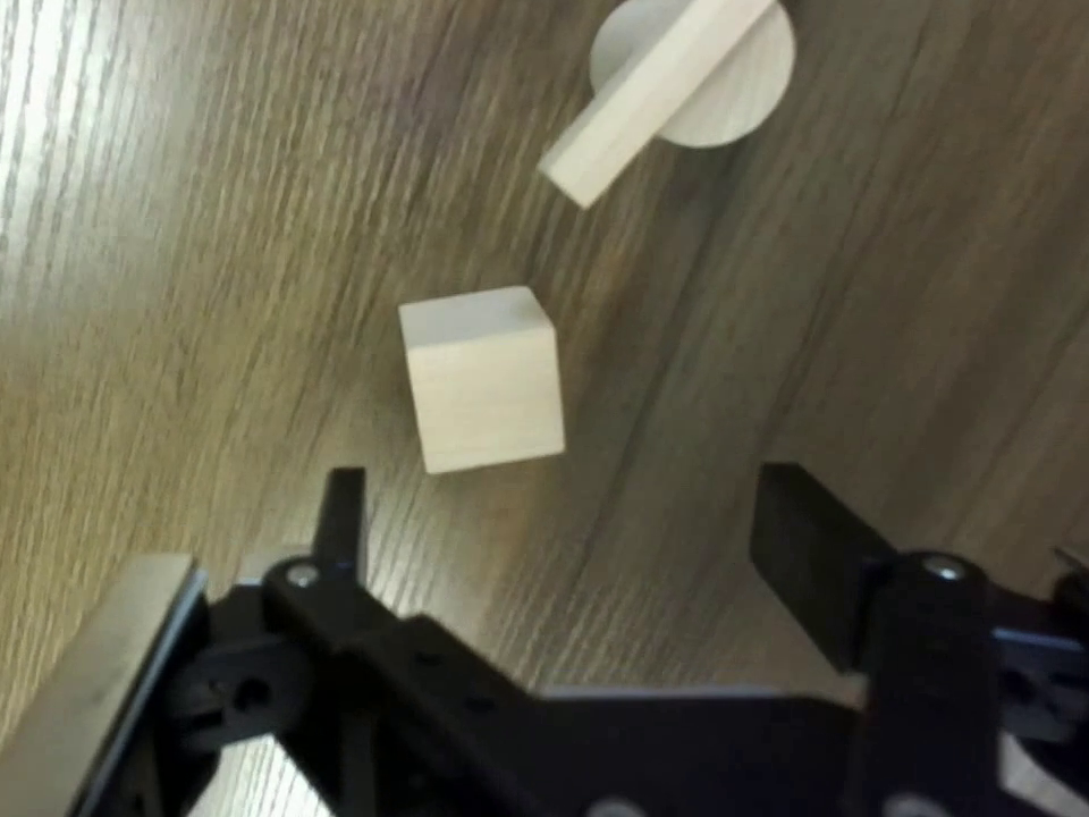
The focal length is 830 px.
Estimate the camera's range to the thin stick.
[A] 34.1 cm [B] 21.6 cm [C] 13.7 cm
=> [C] 13.7 cm
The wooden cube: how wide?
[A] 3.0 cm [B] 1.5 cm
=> [A] 3.0 cm
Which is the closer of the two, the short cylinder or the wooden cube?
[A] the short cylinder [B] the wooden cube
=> [A] the short cylinder
